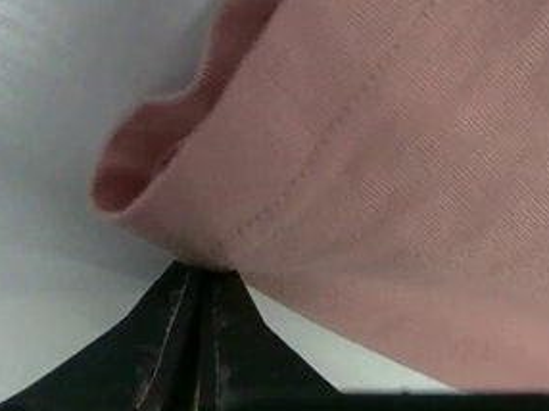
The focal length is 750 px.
Prompt: depth from camera for the point at (265,231)
Reply in plain English.
Response: From the lens, the point at (265,231) is about 13.9 cm away.

Prompt: If you stretched a string from the point at (70,363) straight to the point at (64,216), how long would it be? Reply in plain English.
Response: A straight line from the point at (70,363) to the point at (64,216) would be 5.1 cm long.

Prompt: Find the distance between the point at (265,231) and the point at (248,360). Reply in plain English.
Response: The segment joining the point at (265,231) and the point at (248,360) has a length of 4.8 cm.

